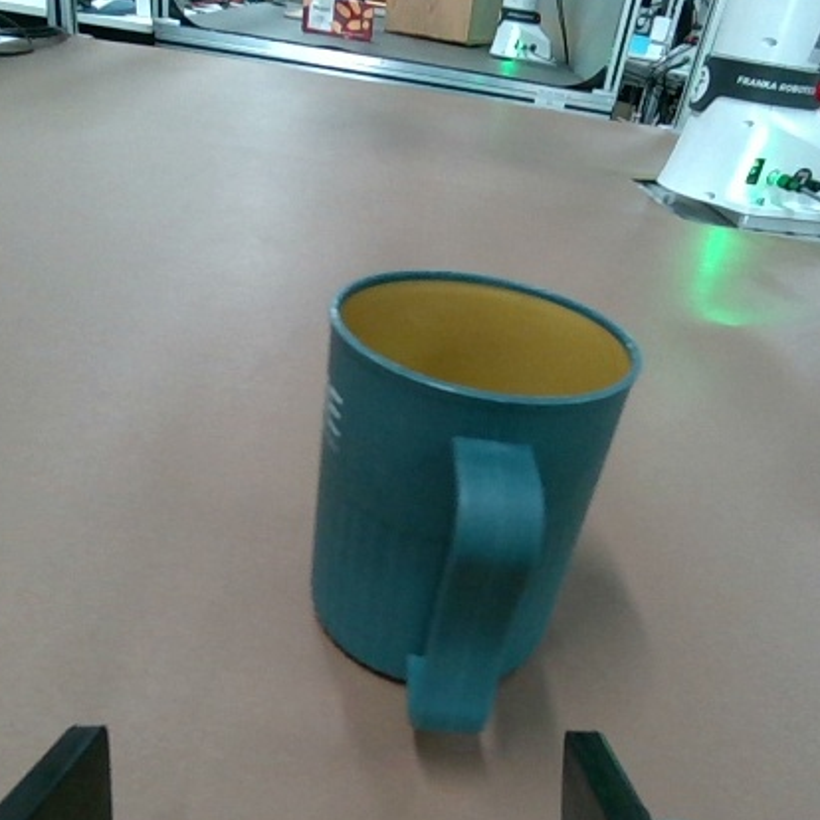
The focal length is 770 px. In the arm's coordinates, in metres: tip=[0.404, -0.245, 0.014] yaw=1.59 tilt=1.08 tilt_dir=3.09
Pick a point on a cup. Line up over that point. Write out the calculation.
Cup: pixel (458, 515)
Spot straight below the gripper: (332, 806)
Error right in the picture ≈ 0.018 m
Error up in the picture ≈ 0.019 m
Picture right, in the arm's axes = (cos(yaw), sin(yaw)) = (cos(1.59), sin(1.59)) = (-0.019, 1.000)
Picture up, in the arm's axes = (-sin(yaw), cos(yaw)) = (-1.000, -0.019)
Move = error right × picture right + error up × picture up = 0.018 × (-0.019, 1.000) + 0.019 × (-1.000, -0.019) = (-0.019, 0.018) m
Target = tip + move = (0.404, -0.245) + (-0.019, 0.018) = (0.385, -0.227) m
Length of the move = √((-0.019)² + 0.018²) = 0.026 m
Already lined up (within 0.02 m)? 0.026 ≥ 0.02, so no
